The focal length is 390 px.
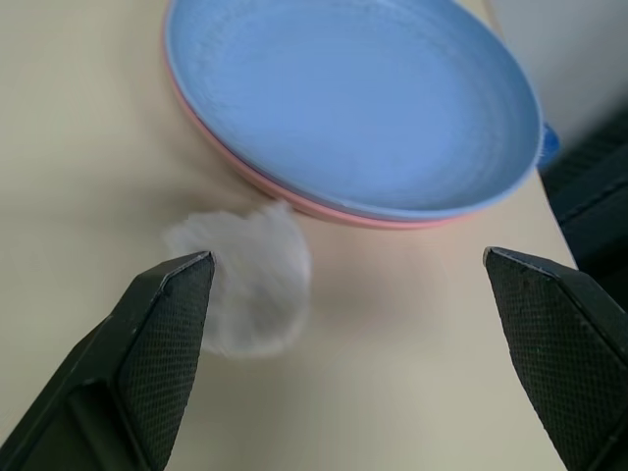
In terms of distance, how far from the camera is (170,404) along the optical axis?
0.07 metres

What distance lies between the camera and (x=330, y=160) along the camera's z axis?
0.20 m

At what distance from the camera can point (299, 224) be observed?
18.2 cm

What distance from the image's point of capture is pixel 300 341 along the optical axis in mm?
152

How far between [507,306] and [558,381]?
22 mm

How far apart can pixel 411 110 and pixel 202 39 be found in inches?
5.07

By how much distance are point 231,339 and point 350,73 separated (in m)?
0.18

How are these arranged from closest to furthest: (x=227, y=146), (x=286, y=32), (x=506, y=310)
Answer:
(x=506, y=310) → (x=227, y=146) → (x=286, y=32)

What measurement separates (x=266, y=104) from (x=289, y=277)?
0.317ft

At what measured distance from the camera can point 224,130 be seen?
0.545 ft

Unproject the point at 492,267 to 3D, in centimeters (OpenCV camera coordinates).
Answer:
(4.7, 0.9, 9.9)

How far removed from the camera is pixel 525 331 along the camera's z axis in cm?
8.3

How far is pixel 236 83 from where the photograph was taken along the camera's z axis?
0.662 ft

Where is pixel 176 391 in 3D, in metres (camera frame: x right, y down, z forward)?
(-0.026, 0.031, 0.075)

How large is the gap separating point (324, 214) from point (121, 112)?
0.365 ft

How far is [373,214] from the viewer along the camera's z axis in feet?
0.53

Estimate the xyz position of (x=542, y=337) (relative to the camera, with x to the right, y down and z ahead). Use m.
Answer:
(0.046, 0.021, 0.077)

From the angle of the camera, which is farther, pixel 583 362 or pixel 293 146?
pixel 293 146

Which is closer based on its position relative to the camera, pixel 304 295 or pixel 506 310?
pixel 506 310

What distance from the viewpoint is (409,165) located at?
0.701 ft

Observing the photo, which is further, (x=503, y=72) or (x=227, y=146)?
(x=503, y=72)

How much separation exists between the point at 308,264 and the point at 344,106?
105 mm

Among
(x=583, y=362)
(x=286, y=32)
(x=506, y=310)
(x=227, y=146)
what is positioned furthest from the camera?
(x=286, y=32)
